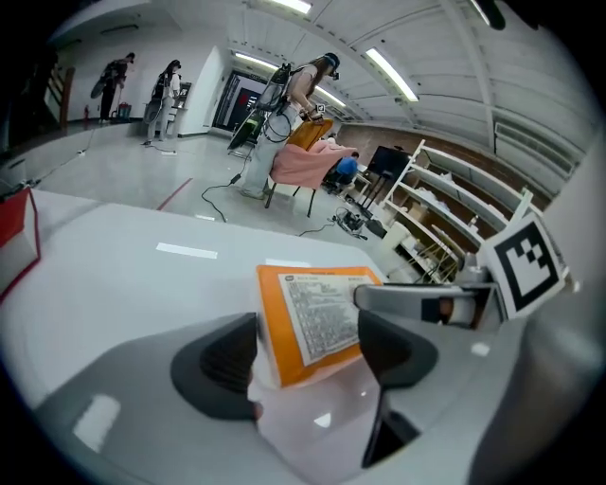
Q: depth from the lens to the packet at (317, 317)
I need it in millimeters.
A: 94 mm
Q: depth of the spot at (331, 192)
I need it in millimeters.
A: 3481 mm
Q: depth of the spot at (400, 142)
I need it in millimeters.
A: 2867 mm
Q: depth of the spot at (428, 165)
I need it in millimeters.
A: 2223 mm
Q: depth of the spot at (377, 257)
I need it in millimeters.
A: 1586 mm
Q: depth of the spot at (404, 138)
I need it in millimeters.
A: 2758 mm
